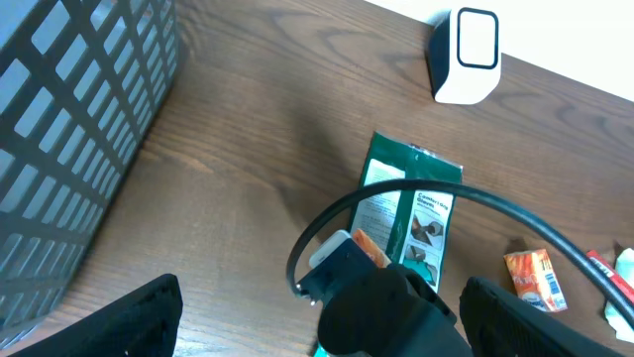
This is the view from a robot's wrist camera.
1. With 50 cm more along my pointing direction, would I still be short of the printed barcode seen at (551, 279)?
nope
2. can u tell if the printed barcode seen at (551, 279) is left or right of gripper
right
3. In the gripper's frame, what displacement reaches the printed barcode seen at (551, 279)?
right 29.2 cm / down 21.8 cm / forward 23.6 cm
